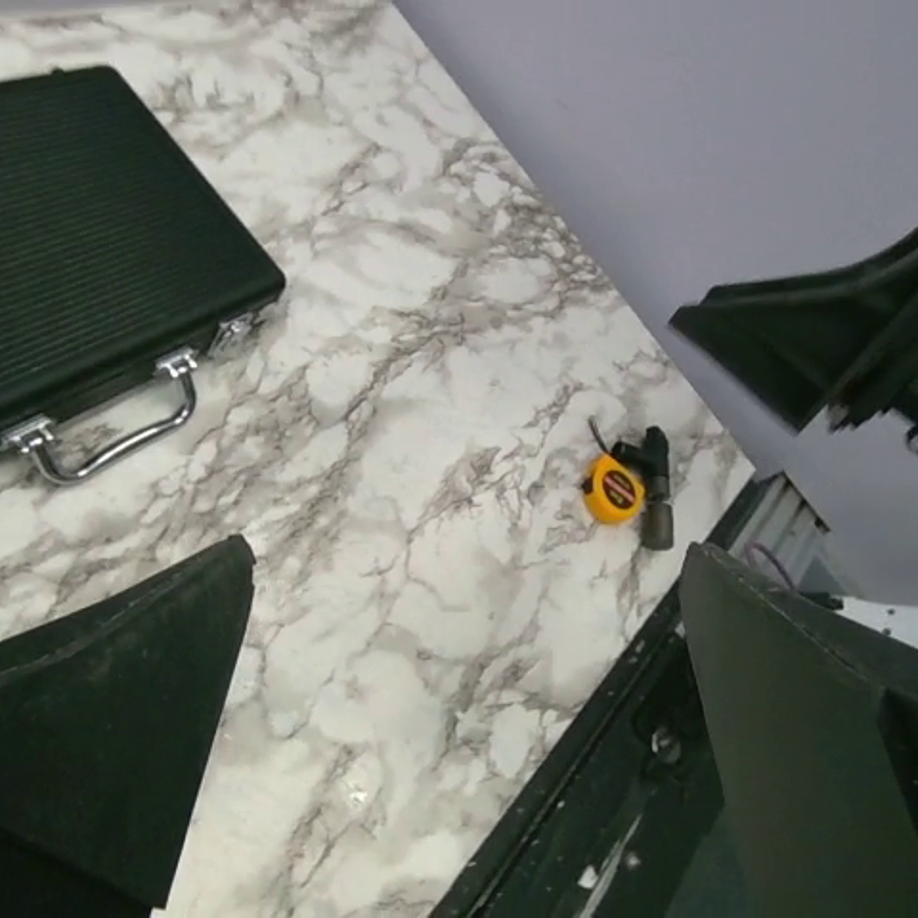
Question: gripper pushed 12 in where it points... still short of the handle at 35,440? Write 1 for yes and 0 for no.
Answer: 0

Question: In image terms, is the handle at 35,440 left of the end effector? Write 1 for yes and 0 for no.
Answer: 1

